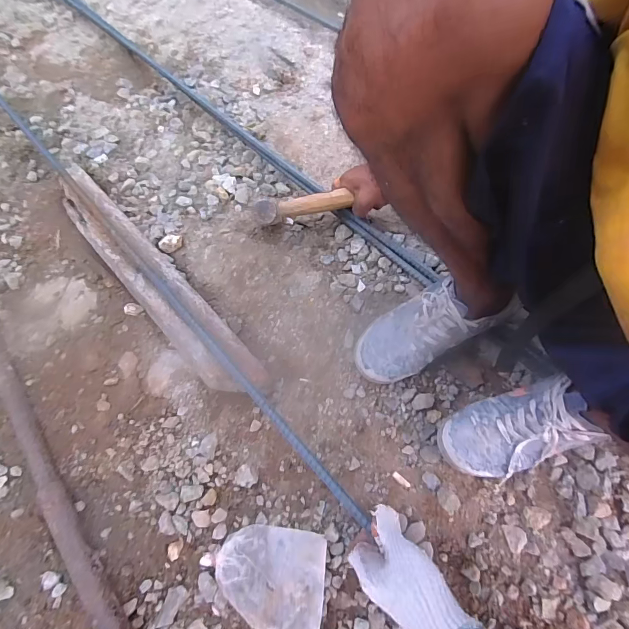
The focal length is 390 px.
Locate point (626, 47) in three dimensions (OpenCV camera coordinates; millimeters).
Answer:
(189, -162, 240)

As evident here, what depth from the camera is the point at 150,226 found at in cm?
73.2

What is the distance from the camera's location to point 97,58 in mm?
953

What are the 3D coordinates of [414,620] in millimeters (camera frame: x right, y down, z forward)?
(98, 299, 382)

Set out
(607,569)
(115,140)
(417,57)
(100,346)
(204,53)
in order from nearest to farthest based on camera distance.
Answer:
(417,57) → (607,569) → (100,346) → (115,140) → (204,53)

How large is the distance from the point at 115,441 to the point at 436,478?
0.458m

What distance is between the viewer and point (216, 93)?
0.880 meters

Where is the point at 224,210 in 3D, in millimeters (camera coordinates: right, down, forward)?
(-173, -198, 753)

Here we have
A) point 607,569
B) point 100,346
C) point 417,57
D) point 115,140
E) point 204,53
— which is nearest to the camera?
point 417,57

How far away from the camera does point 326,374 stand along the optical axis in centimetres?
61.9

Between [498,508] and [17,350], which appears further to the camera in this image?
[17,350]

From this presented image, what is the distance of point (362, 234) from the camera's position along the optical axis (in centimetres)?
69.8

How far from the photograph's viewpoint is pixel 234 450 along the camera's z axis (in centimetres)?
56.9

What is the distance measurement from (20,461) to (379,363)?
0.535m

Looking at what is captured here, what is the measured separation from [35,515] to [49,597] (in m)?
0.104

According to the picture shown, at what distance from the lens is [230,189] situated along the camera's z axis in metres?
0.767

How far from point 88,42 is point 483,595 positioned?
135.9 centimetres

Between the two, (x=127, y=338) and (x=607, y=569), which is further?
(x=127, y=338)

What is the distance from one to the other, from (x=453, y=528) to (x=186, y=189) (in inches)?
28.69

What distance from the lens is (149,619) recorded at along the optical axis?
46.9 cm

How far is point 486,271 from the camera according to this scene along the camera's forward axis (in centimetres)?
45.0

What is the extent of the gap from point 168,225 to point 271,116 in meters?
0.336

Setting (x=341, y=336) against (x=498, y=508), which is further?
(x=341, y=336)
